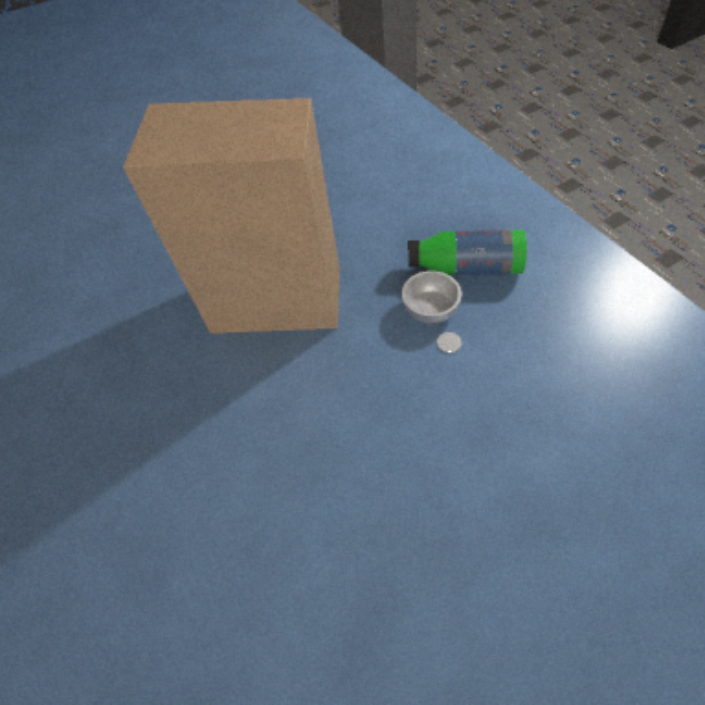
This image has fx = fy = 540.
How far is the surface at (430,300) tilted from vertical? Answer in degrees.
88
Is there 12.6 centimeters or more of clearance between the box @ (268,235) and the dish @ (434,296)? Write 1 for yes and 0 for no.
0
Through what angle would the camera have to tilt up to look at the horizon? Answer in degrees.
55
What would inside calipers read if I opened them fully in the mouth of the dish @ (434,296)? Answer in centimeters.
5.7
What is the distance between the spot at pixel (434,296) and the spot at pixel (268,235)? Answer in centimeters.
20.5
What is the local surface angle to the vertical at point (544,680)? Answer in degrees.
90
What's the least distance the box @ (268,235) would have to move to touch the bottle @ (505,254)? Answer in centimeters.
8.0
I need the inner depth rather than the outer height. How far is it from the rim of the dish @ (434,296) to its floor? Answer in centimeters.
2.2
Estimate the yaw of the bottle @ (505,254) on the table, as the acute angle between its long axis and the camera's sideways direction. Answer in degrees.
3
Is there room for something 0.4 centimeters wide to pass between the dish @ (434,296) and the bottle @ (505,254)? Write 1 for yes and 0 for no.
1
